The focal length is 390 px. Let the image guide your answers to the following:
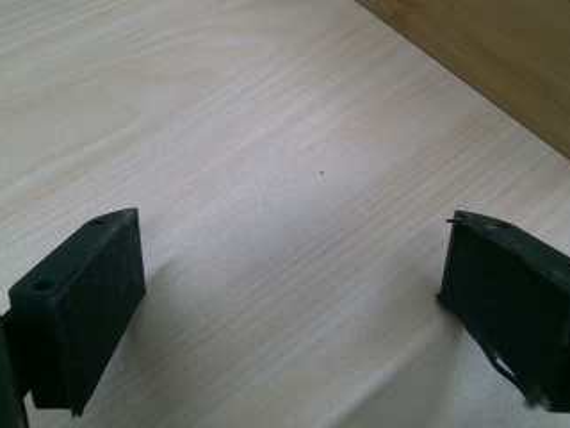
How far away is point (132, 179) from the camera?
12.1cm

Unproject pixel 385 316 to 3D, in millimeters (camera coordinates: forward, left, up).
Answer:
(107, -27, -28)

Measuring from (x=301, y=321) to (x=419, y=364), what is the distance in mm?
32

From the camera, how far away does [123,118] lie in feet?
0.432

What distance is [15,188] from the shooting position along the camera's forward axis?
11.7cm

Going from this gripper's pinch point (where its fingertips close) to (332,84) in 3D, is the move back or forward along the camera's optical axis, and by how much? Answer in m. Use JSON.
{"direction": "forward", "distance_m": 0.031}

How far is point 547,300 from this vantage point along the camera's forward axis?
6.3 centimetres

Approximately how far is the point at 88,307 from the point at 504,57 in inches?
5.84

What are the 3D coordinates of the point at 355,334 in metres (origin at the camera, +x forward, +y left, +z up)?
(0.104, -0.018, -0.032)

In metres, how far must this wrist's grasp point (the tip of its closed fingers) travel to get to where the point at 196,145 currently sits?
0.047

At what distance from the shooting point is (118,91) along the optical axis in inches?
5.41

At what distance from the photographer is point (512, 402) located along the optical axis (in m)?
0.099

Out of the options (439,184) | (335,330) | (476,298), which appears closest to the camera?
(476,298)

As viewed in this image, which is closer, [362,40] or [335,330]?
[335,330]

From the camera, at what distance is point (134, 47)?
14.8cm

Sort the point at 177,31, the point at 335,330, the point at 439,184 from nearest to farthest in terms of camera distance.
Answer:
the point at 335,330, the point at 439,184, the point at 177,31

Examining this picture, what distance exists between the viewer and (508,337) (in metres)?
0.072

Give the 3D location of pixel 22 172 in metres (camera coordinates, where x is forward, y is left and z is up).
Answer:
(0.119, 0.085, 0.014)

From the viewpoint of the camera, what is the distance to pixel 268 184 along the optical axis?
0.123 meters

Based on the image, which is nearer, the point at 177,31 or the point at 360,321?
the point at 360,321

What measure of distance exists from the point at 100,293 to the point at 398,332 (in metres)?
0.076

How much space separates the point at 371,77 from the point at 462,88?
34mm

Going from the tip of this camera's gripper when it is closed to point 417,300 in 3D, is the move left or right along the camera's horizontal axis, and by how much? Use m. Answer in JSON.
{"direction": "right", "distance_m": 0.034}

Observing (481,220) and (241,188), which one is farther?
(241,188)

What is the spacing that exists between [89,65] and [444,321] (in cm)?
15.0

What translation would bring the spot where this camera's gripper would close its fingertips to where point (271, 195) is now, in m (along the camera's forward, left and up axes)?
(0.008, 0.007, 0.013)

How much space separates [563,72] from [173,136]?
0.127 m
